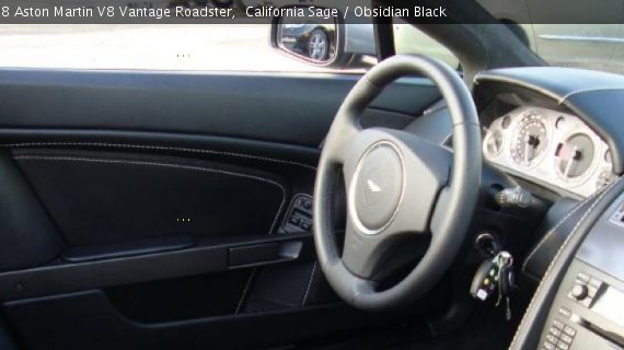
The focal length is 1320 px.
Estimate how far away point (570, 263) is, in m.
1.73
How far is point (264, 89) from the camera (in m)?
2.11
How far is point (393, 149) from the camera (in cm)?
171.4
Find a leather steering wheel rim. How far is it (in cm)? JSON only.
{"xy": [396, 188], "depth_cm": 169.9}
